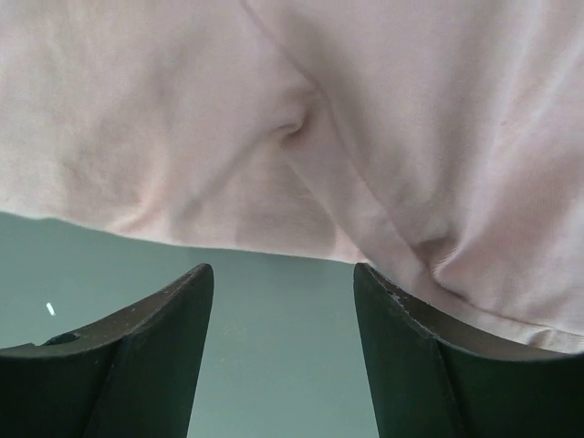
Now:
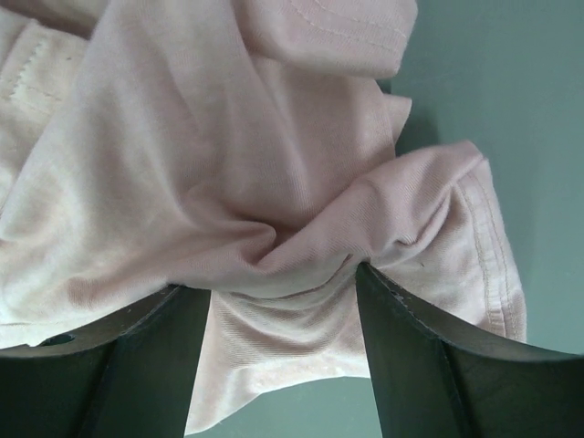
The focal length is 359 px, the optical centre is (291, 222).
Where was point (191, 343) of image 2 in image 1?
on the gripper
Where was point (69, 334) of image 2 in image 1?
on the gripper
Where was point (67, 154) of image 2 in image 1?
out of view
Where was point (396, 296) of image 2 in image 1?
on the gripper
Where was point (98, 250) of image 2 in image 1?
out of view
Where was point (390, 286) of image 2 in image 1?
on the gripper
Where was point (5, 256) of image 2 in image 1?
out of view
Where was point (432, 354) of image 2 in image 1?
on the gripper
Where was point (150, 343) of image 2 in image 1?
on the gripper
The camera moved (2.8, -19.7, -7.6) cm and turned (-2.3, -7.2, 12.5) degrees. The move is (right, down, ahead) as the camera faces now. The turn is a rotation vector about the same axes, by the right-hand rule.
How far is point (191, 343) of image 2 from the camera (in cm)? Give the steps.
Match in image 1: it moves with the camera, so can't triangulate
Depth ≈ 11.8 cm
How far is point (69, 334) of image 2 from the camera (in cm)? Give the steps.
Match in image 1: it moves with the camera, so can't triangulate
Depth ≈ 7.8 cm
